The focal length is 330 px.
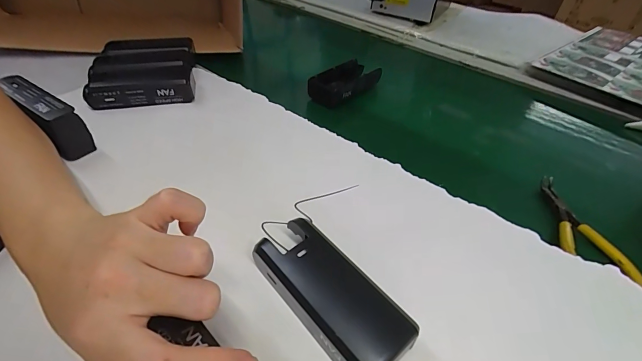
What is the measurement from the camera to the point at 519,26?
0.602 m

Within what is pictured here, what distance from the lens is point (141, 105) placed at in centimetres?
36.3

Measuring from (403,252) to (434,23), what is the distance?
1.743ft

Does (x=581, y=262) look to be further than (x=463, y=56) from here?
No

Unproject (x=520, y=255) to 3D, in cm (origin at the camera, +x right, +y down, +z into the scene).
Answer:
(14.1, 5.3, 23.5)

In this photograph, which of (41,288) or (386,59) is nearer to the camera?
(41,288)

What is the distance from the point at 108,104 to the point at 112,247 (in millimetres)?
273

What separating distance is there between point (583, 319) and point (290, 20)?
812 millimetres

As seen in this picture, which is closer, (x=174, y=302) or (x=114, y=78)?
(x=174, y=302)

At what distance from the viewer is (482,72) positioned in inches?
19.78

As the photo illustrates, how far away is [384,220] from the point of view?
260 mm

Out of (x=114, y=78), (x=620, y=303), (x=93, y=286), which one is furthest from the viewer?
(x=114, y=78)

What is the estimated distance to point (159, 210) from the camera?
0.153 meters

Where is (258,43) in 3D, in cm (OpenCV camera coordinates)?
(-19.4, -42.3, 102.4)

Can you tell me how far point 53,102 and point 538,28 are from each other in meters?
0.708

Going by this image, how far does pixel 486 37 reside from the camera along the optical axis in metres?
0.589

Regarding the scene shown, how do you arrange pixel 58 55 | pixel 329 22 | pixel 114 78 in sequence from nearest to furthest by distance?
pixel 114 78 < pixel 58 55 < pixel 329 22

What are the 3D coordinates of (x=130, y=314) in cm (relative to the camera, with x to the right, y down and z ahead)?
(-8.0, 5.6, 13.8)

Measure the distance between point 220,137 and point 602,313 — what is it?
1.135 feet

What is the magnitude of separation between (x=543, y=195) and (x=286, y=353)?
0.282 meters

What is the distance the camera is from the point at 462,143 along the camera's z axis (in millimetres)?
379

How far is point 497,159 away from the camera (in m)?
0.356

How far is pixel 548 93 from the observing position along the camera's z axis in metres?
0.455
